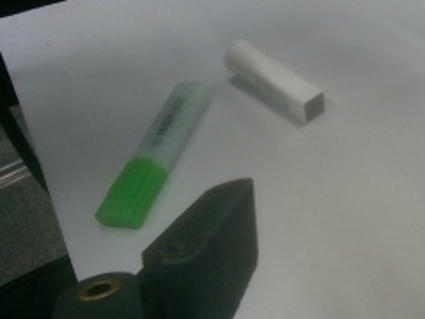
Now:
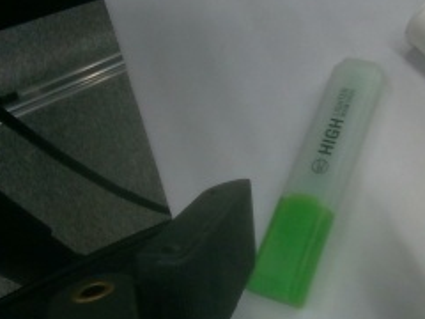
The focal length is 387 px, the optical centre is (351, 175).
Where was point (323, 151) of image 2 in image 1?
[159, 133]
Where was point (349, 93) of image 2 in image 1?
[181, 99]
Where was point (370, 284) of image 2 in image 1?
[188, 208]
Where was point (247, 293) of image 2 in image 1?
[100, 227]
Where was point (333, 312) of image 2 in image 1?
[161, 228]
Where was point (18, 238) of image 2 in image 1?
out of view
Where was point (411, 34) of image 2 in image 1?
[228, 63]
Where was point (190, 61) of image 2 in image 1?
[73, 97]
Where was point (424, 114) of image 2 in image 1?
[238, 110]
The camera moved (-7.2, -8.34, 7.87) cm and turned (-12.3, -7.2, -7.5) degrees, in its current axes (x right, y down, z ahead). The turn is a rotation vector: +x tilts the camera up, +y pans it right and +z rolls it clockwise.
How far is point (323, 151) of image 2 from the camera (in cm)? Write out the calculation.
In image 1: (159, 133)
Lens distortion: small
With the camera's turn undone = (159, 133) rotated by (12.3, 7.2, 7.5) degrees = (220, 28)
Shift in y = 28 - 151 = -123 px
Pixels from centre = 28 - 175 = -147 px
Depth = (focal length * move down - pixels from centre * move ahead) / shift = (387 * (-8.34) - (-147) * 7.87) / (-123) = (-3227.58 - (-1156.89)) / (-123) = -2070.69 / (-123) = 16.8 cm
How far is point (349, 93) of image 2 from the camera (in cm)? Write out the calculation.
In image 1: (181, 99)
Lens distortion: small
With the camera's turn undone = (181, 99) rotated by (12.3, 7.2, 7.5) degrees = (243, -6)
Shift in x = 243 - 349 = -106 px
Pixels from centre = 243 - 351 = -108 px
Depth = (focal length * move right - pixels from centre * move ahead) / shift = (387 * (-7.2) - (-108) * 7.87) / (-106) = (-2786.4 - (-849.96)) / (-106) = -1936.44 / (-106) = 18.3 cm
